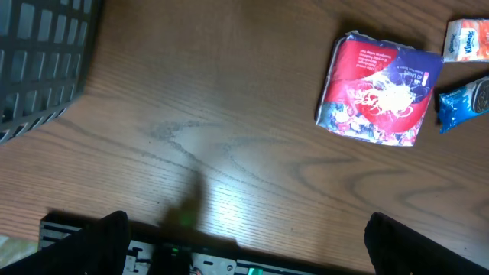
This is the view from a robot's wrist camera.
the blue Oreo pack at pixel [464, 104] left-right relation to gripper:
right
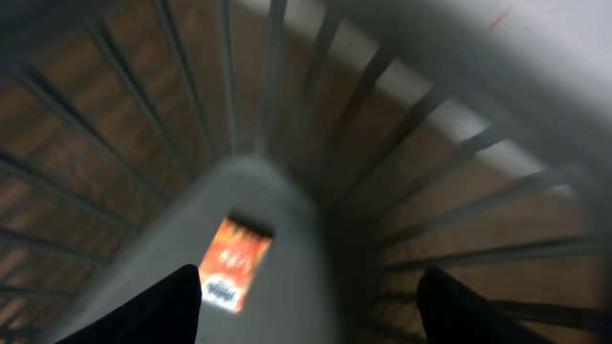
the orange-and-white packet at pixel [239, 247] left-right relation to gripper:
left
